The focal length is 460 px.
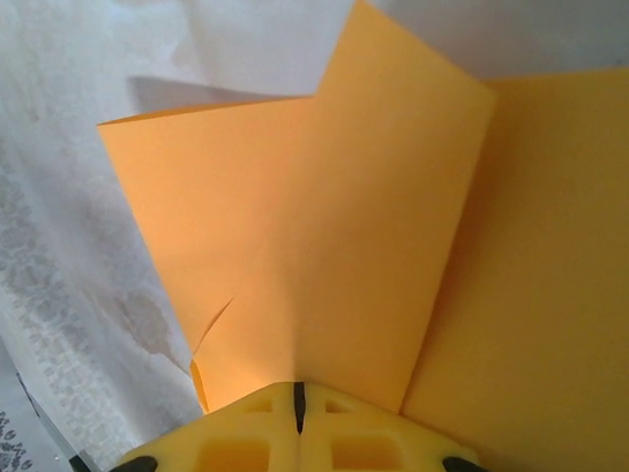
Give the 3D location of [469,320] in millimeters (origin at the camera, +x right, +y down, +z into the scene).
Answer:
(21, 11, 61)

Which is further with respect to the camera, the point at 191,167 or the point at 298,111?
the point at 191,167

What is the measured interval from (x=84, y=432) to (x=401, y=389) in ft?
1.302

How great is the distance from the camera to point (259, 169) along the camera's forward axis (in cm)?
7.5

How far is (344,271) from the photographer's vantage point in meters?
0.072

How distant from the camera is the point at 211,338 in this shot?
110 mm

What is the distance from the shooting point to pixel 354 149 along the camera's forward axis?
0.201ft

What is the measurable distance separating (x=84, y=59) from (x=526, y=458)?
0.383 feet

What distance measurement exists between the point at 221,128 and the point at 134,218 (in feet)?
0.183

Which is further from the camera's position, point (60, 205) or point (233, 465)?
point (60, 205)

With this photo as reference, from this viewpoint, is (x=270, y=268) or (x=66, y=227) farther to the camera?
(x=66, y=227)

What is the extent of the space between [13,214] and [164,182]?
7.10 inches

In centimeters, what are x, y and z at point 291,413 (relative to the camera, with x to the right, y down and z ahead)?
(-0.4, 3.0, 7.6)

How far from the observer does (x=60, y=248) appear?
7.31 inches

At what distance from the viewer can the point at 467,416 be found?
2.59 inches

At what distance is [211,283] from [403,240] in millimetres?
52

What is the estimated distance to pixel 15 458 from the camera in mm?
644

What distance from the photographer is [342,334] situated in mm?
78

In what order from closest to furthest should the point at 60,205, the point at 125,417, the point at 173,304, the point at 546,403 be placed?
the point at 546,403 → the point at 173,304 → the point at 60,205 → the point at 125,417

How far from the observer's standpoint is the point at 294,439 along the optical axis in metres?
0.068

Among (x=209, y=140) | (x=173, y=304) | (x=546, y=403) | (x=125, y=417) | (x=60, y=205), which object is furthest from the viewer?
(x=125, y=417)

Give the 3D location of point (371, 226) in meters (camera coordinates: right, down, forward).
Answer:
(0.008, -0.001, 0.066)

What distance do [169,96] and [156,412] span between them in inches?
5.76
